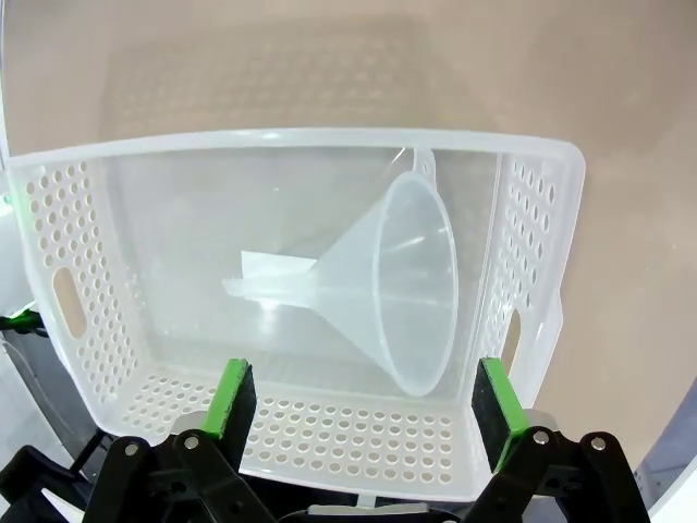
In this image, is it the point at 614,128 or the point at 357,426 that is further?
the point at 357,426

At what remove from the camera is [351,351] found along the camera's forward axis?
269 mm

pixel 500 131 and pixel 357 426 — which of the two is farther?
pixel 357 426

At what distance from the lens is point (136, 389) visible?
0.279 metres

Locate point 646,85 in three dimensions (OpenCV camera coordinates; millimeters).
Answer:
(167, -103, 160)

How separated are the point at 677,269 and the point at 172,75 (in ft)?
1.149

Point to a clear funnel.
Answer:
[403,278]

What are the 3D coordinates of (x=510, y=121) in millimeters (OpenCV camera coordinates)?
(85, -77, 188)

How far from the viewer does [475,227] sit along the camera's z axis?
0.217 m

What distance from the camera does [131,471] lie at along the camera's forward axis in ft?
0.266

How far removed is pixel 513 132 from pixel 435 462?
213 mm

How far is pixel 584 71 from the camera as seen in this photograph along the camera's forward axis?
0.547 ft

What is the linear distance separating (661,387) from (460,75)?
290 millimetres

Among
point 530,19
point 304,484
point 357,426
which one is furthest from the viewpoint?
point 357,426

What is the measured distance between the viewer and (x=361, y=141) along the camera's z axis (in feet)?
0.442

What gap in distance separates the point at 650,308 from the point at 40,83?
48.0 centimetres

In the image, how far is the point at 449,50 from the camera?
17.7cm

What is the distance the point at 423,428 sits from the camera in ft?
0.871
